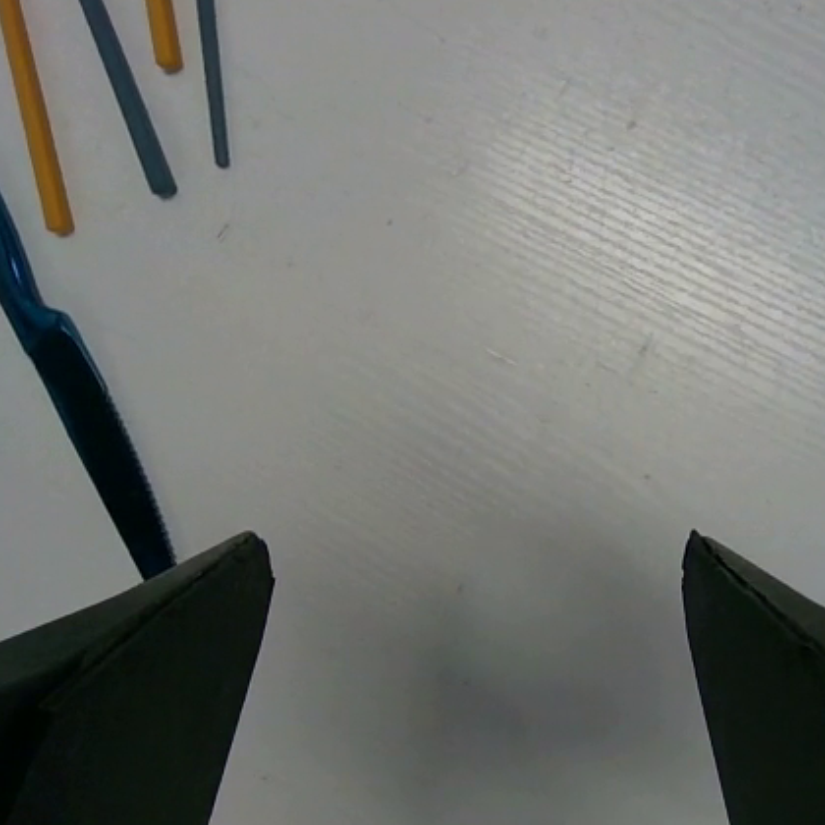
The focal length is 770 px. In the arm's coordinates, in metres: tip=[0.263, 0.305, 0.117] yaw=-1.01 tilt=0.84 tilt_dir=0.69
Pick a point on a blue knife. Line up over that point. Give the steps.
Blue knife: pixel (46, 330)
Where the gripper would land: (533, 502)
Offset right in the picture ≈ -0.173 m
Offset up in the picture ≈ 0.058 m
Picture right, in the arm's axes = (cos(yaw), sin(yaw)) = (cos(-1.01), sin(-1.01)) = (0.532, -0.847)
Picture up, in the arm's axes = (-sin(yaw), cos(yaw)) = (0.847, 0.532)
Move = offset right · picture right + offset up · picture up = -0.173 · (0.532, -0.847) + 0.058 · (0.847, 0.532) = (-0.043, 0.177) m
Goal = tip + move = (0.263, 0.305) + (-0.043, 0.177) = (0.220, 0.482) m
Distance to move = √((-0.043)² + 0.177²) = 0.182 m
Lined up before the move (within 0.02 m)? 0.182 ≥ 0.02, so no
